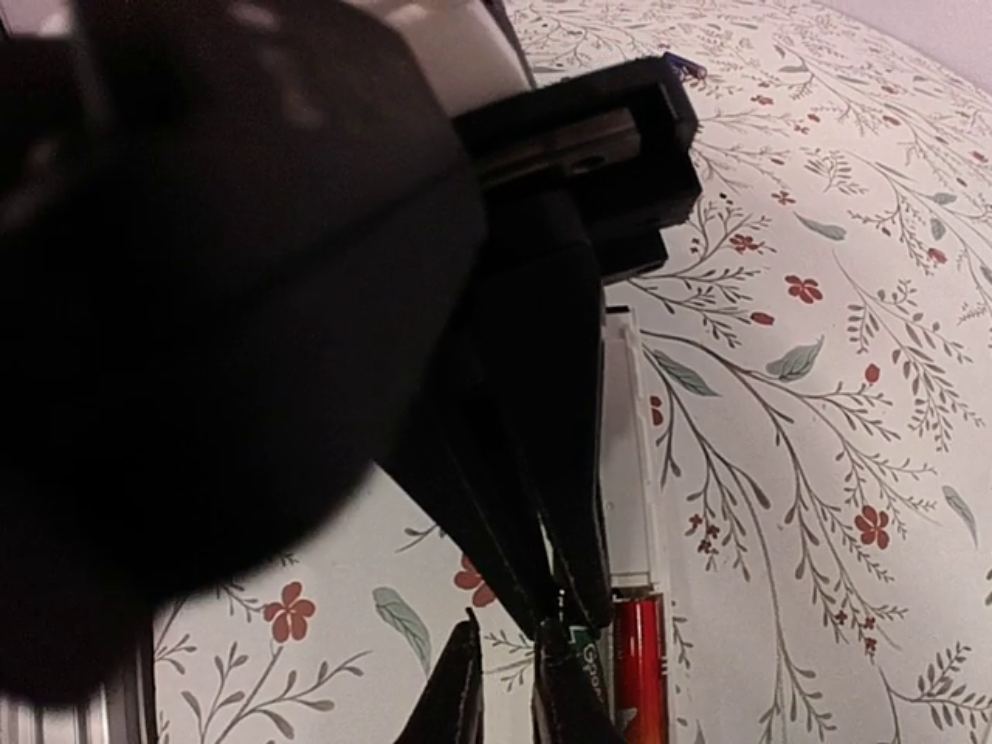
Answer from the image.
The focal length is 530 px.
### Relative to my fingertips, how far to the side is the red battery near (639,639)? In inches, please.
About 1.3 inches to the right, I think.

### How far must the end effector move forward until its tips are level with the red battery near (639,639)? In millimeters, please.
11 millimeters along the approach axis.

